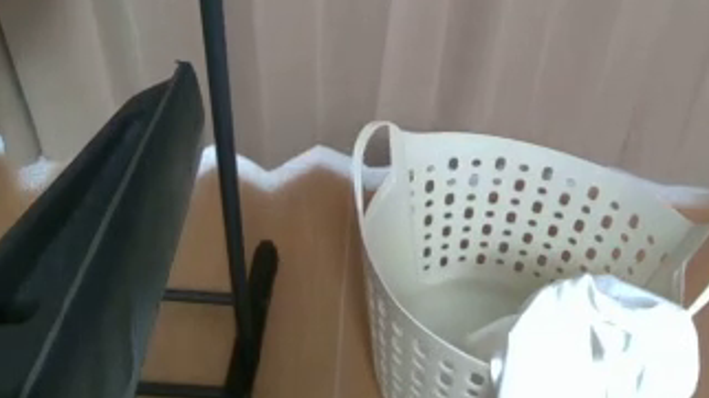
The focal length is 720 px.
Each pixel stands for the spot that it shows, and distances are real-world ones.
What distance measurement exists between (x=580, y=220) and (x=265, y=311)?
1.701 ft

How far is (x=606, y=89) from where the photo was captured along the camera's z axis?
1.25m

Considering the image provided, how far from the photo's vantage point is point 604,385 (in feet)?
2.29

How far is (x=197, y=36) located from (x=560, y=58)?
63.0cm

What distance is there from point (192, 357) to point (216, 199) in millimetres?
339

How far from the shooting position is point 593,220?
1030 millimetres

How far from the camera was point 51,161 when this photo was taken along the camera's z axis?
1369 millimetres

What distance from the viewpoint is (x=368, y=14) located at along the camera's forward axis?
115.5cm

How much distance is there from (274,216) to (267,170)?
0.12m

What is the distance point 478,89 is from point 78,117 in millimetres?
734

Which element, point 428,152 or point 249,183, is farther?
point 249,183

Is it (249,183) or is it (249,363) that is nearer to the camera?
(249,363)

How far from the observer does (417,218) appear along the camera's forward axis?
1.07 m

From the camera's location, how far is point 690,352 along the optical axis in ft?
2.33

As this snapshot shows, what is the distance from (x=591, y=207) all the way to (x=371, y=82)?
0.46 meters

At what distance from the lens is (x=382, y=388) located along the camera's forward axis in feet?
3.41

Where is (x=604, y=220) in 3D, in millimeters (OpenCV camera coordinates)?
(369, 32, 1014)

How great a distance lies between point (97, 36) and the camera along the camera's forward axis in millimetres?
1202

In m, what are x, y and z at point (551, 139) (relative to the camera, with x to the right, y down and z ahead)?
(0.388, -0.117, 1.345)

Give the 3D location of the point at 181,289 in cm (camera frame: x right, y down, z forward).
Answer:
(-28.1, 14.6, 120.9)
